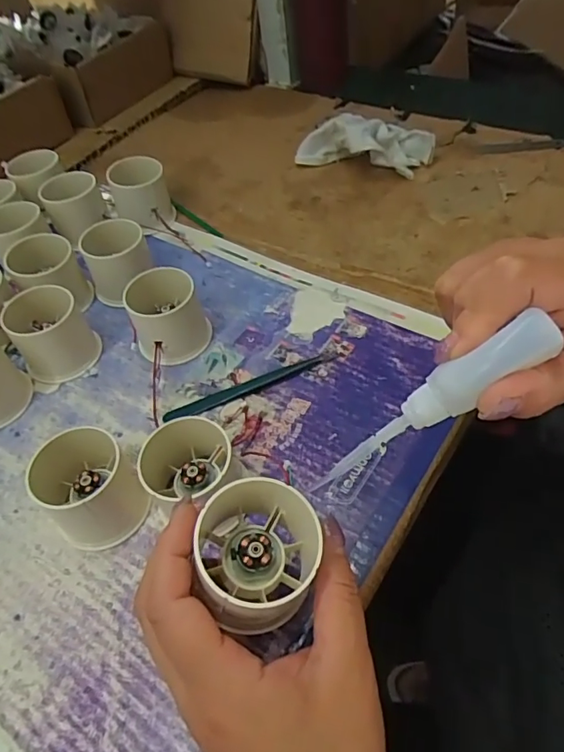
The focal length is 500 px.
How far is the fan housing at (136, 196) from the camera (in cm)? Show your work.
Edges: (130, 156), (151, 227)
True size parallel to the image plane ≈ 7.0 cm
Size in pixels = √((151 − 130)² + (227 − 156)²) = 74 px
Distance from the camera = focal length × true size ÷ size in pixels = 500 × 7.0 ÷ 74 = 47.3 cm
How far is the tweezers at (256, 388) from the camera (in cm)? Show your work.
Edges: (162, 421), (334, 354)
True size parallel to the image plane ≈ 13.0 cm
Size in pixels = √((334 − 162)² + (421 − 354)²) = 185 px
Distance from the camera = focal length × true size ÷ size in pixels = 500 × 13.0 ÷ 185 = 35.1 cm
